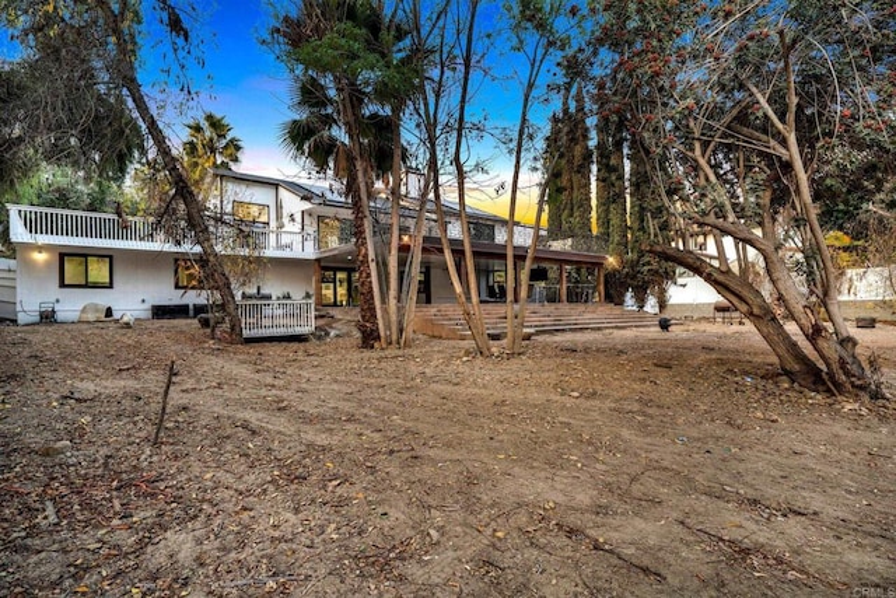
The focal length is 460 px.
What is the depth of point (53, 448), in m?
3.949
